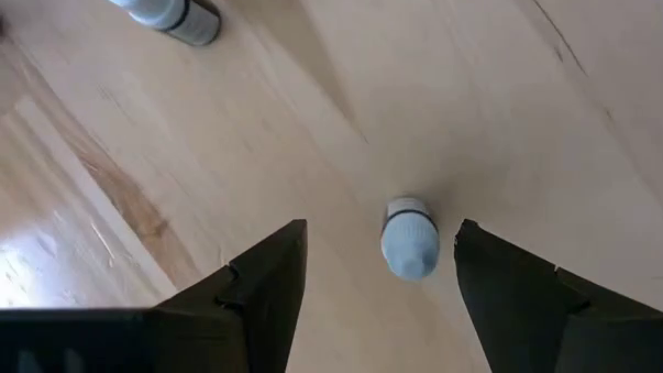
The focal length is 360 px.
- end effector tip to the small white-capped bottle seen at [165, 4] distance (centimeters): 10.2
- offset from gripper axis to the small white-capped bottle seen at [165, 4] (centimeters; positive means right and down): [-7.0, -6.9]
